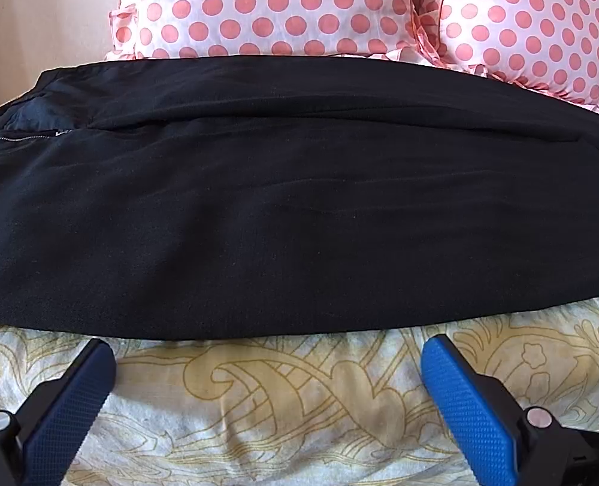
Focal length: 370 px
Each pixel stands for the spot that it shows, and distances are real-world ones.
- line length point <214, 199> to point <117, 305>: 7.7 cm.
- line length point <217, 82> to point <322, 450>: 28.7 cm.
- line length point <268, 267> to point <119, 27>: 54.6 cm.
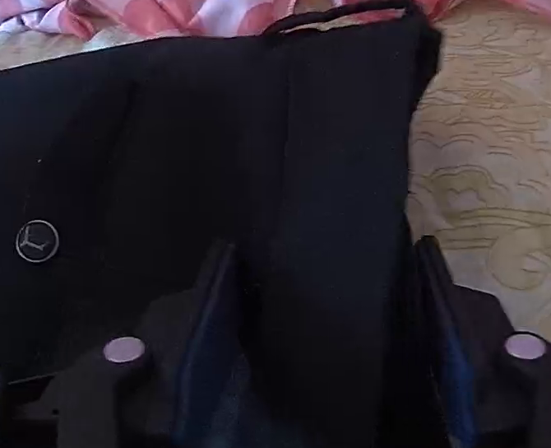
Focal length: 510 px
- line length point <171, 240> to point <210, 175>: 2.2 cm.
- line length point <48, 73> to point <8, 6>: 12.3 cm.
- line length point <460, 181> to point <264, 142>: 6.1 cm.
